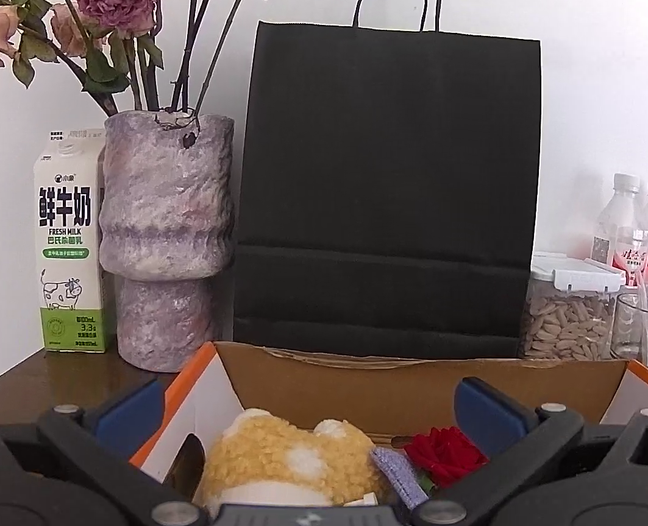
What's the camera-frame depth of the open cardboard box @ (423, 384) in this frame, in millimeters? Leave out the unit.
305
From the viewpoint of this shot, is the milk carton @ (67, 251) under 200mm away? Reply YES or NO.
NO
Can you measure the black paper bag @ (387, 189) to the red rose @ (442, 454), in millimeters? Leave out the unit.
214
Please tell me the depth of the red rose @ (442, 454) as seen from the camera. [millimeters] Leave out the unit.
244
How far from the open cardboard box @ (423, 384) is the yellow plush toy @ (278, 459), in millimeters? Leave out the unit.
147
